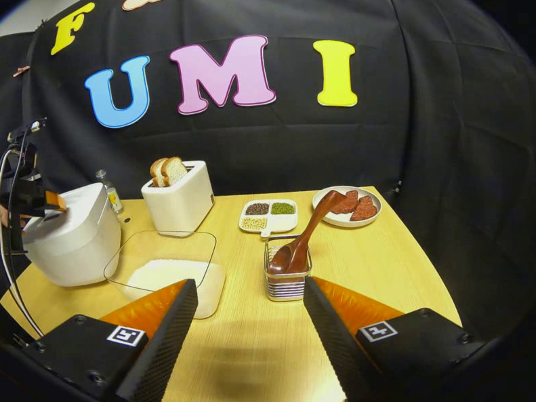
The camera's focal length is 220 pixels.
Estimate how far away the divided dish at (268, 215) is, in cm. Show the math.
True size ≈ 16.3 cm
Edge pixels: (239, 219), (298, 216)
Size in the image = √((298 - 239)² + (219 - 216)²) = 59 px
Depth = focal length × true size / size in the image = 220 × 16.3 / 59 = 60.8 cm
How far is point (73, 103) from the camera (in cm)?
64.4
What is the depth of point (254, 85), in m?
0.697
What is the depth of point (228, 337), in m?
0.273
